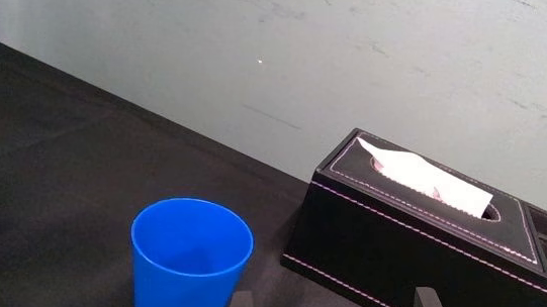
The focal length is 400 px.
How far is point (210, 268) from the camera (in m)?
0.254
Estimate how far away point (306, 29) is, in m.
0.665
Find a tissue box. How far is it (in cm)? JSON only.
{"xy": [519, 273], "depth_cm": 26.7}
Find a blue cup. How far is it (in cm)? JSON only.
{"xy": [193, 245], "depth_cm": 25.1}
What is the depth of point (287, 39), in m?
0.682
